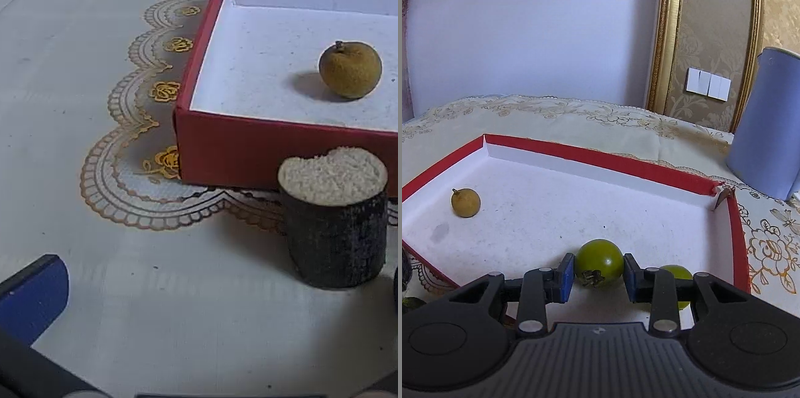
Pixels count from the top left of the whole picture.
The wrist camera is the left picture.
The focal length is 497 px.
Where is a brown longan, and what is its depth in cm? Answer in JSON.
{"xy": [349, 69], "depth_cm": 22.1}
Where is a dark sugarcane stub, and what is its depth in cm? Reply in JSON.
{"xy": [332, 220], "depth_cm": 13.8}
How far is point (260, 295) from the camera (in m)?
0.148
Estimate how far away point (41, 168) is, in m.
0.192
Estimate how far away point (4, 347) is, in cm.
7.3
